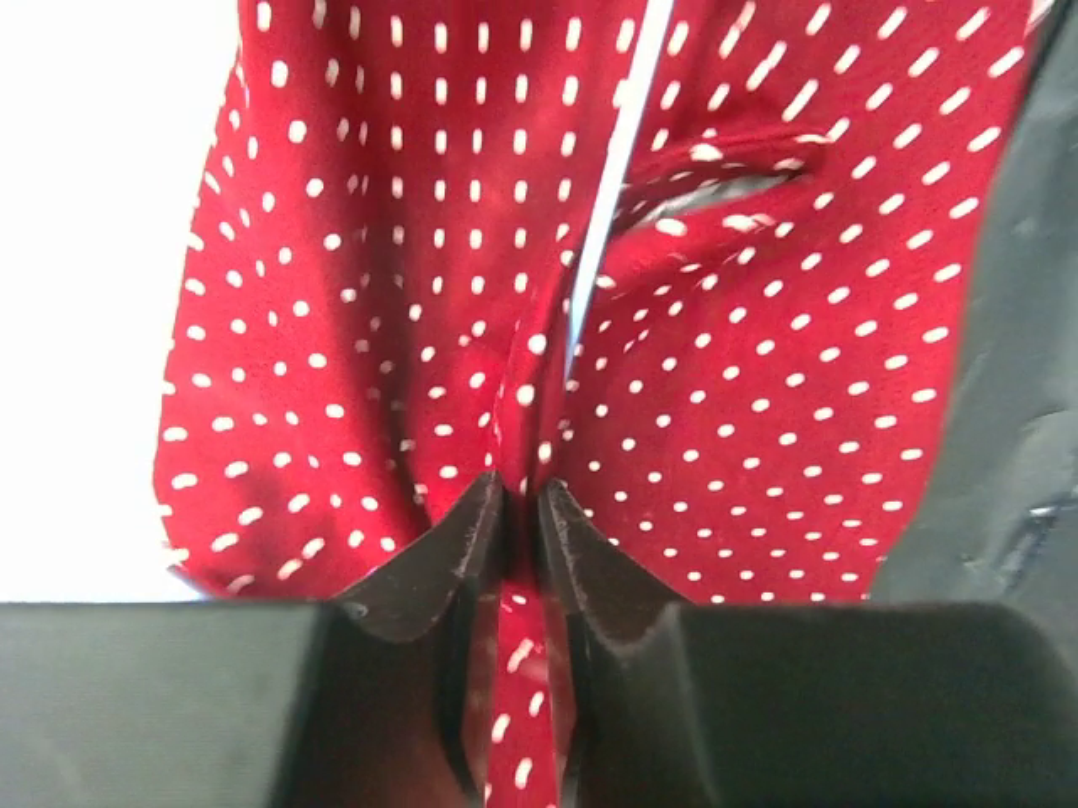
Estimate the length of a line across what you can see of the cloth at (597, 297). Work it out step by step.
True size ≈ 21.2 cm
Edges: (183, 292), (963, 302)
Size in pixels = sqrt((963 - 183)^2 + (302 - 292)^2) = 780 px
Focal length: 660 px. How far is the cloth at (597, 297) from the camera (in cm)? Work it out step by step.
Depth = focal length * true size / size in pixels = 660 * 21.2 / 780 = 17.9 cm
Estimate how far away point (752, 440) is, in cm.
19.3
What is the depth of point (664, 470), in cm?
19.8
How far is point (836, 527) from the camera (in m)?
0.202
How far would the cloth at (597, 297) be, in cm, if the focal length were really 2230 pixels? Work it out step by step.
Depth = focal length * true size / size in pixels = 2230 * 21.2 / 780 = 60.6 cm
